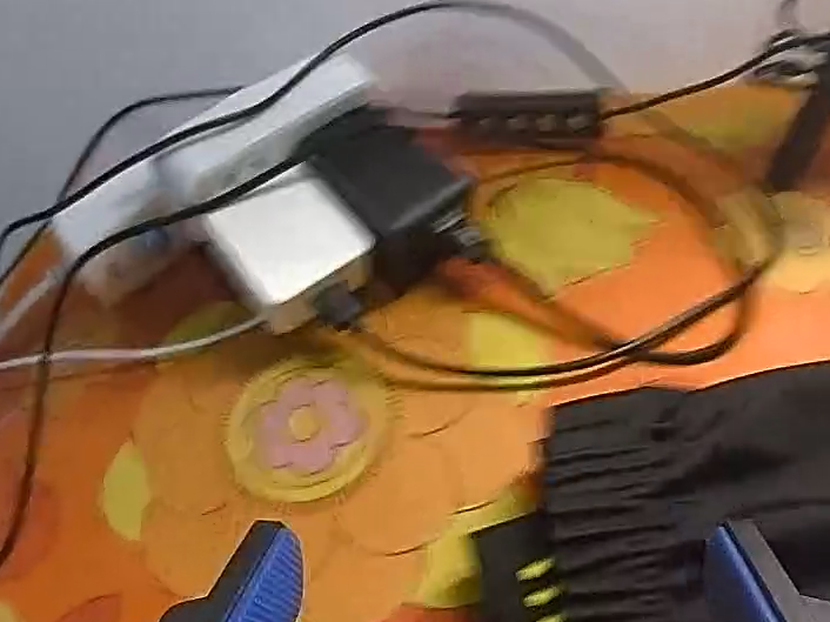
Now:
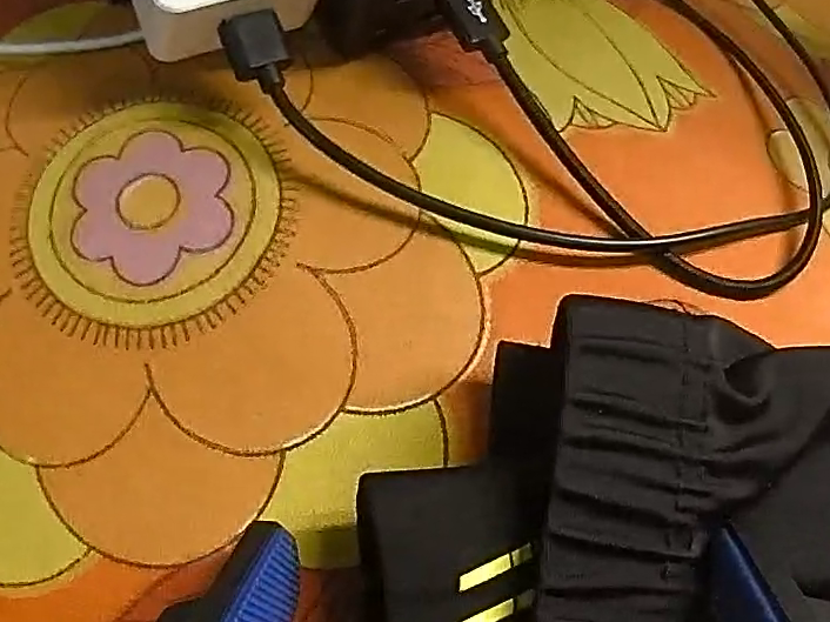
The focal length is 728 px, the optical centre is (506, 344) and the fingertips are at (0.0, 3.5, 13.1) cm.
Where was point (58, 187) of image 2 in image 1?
[242, 429]
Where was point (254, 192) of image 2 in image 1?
[370, 398]
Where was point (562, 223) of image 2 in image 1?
[568, 356]
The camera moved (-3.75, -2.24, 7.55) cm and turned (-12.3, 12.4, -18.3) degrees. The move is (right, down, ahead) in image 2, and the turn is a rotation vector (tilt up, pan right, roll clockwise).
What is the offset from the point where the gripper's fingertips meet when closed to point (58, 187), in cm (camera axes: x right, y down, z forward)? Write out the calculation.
In image 1: (242, 429)
Lens distortion: too large to triangulate
Depth by eye ≈ 14.3 cm
Right of the camera ≈ -10.4 cm
Down from the camera ≈ -3.7 cm
Offset = (right, down, depth) − fingertips = (-10.4, -3.7, 14.3) − (0.0, 3.5, 13.1) = (-10.4, -7.2, 1.2) cm
If I closed now, would that point be between the fingertips? no
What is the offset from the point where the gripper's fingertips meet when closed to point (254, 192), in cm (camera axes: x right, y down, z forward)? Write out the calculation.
In image 1: (370, 398)
Lens distortion: too large to triangulate
Depth by eye ≈ 15.3 cm
Right of the camera ≈ -5.6 cm
Down from the camera ≈ -3.4 cm
Offset = (right, down, depth) − fingertips = (-5.6, -3.4, 15.3) − (0.0, 3.5, 13.1) = (-5.6, -6.9, 2.2) cm
If I closed now, would that point be between the fingertips? no
